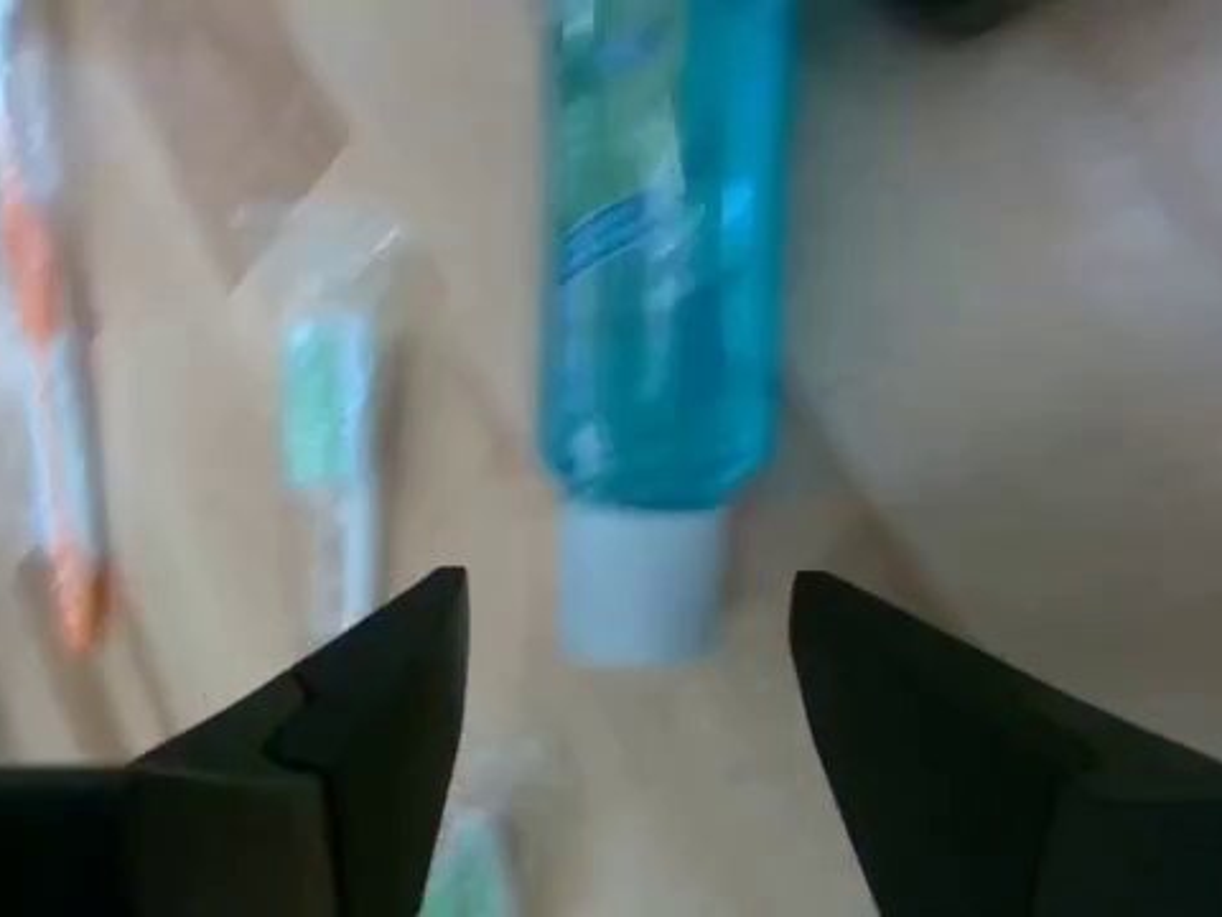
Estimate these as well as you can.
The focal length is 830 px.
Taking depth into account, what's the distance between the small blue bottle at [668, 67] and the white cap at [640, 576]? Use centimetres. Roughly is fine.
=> 6
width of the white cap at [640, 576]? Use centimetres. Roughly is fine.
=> 2
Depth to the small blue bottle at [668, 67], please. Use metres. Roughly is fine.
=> 0.09
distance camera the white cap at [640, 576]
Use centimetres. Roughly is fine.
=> 10
